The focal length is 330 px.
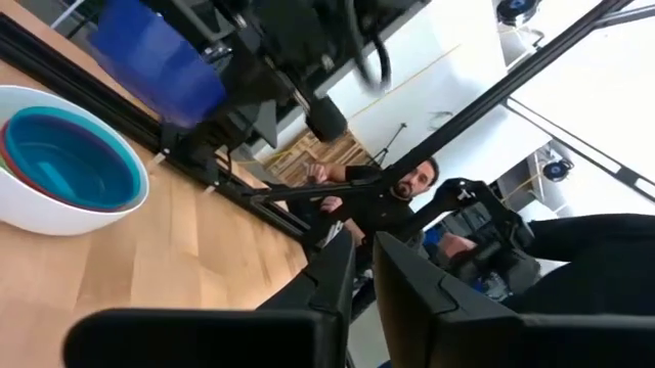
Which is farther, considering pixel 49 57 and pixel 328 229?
pixel 328 229

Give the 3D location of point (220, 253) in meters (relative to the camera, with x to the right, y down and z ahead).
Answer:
(-0.173, 0.103, 0.521)

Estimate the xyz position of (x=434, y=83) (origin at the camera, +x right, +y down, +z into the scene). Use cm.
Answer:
(112.9, -113.2, 358.5)

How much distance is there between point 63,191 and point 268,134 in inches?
28.90

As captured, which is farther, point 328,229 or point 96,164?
point 328,229

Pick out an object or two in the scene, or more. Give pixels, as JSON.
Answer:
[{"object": "person", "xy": [409, 184]}]

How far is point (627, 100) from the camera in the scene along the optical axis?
2.446 m

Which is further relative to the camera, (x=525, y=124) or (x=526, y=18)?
(x=525, y=124)

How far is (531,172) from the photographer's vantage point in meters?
5.330

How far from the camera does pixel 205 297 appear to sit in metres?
0.427

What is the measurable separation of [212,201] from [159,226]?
0.163m

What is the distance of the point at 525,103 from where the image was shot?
10.456 ft

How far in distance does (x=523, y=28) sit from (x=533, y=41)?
0.205 meters

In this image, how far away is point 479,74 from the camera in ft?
11.915

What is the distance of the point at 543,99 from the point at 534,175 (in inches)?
104.16

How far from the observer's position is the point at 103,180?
377 millimetres

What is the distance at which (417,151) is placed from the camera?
0.778 meters

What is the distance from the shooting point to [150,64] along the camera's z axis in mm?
251
